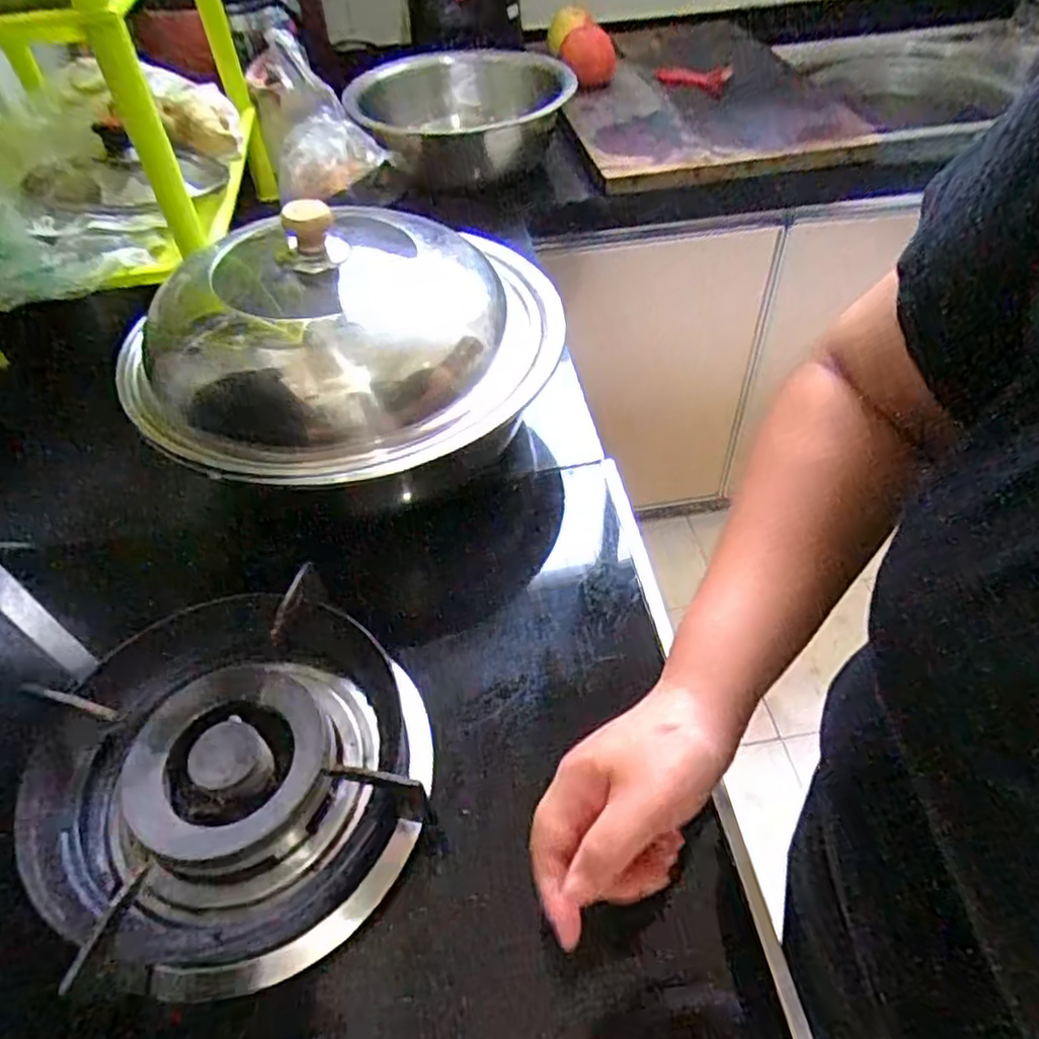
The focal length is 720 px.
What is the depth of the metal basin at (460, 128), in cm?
97.2
